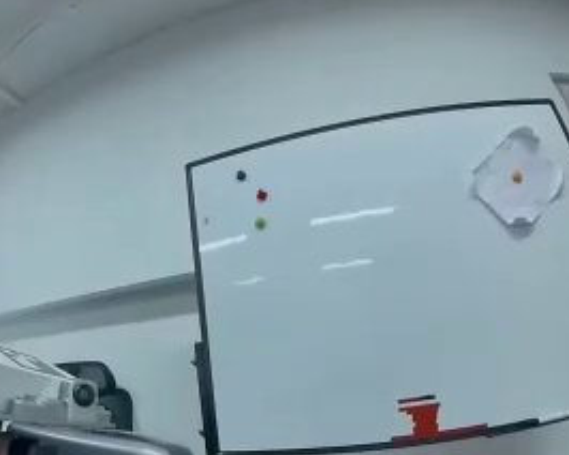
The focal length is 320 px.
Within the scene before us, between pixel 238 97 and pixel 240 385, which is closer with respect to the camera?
pixel 240 385

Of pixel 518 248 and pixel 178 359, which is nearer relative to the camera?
pixel 518 248

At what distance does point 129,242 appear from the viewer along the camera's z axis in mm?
1432

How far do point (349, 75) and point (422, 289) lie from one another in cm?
116.7

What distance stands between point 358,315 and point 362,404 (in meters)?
0.22

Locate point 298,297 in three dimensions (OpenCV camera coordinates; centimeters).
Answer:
(3.8, 17.9, 82.6)

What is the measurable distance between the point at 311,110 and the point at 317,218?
2.702 feet

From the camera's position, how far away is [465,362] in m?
0.72

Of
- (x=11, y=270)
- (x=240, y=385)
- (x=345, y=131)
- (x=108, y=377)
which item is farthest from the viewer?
(x=11, y=270)

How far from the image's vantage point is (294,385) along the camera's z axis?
75.0 cm

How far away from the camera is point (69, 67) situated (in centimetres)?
182.4

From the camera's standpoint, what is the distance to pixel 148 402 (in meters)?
1.25

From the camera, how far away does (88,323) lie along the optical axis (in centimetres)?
141.9

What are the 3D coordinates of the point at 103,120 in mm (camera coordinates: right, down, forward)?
(-995, -661, 1710)

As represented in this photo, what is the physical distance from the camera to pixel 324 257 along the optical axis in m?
0.85

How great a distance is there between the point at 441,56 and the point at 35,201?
2.31 metres

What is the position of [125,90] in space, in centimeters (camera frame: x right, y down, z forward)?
(-87.9, -83.7, 175.7)

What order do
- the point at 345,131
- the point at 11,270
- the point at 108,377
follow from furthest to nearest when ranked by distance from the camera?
the point at 11,270 → the point at 108,377 → the point at 345,131

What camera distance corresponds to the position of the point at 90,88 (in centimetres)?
182.4

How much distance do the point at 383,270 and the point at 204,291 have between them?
0.48 meters

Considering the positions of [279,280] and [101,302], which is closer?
[279,280]

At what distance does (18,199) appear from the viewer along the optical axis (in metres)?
1.65

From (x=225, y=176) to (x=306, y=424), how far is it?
0.73 meters
